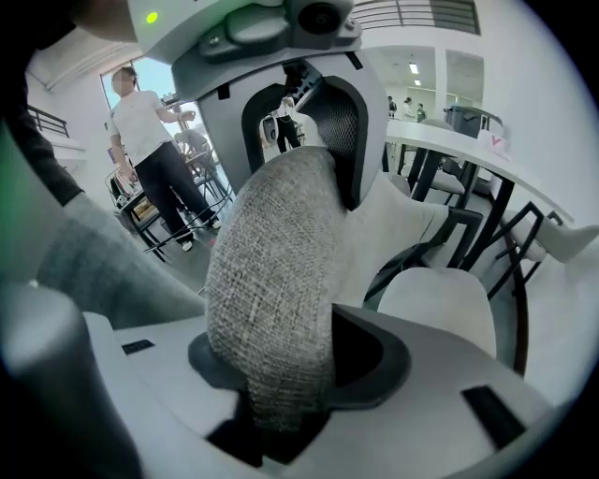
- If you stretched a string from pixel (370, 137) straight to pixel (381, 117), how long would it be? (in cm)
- Roughly 2.0 centimeters.
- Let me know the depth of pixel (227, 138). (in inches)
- Roughly 2.8 inches.
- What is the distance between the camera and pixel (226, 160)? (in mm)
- Roughly 79 millimeters.
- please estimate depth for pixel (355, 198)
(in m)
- Roughly 0.109 meters.
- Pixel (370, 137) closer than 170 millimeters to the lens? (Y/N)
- Y.
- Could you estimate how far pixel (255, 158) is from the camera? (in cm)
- Roughly 8.7 centimeters.
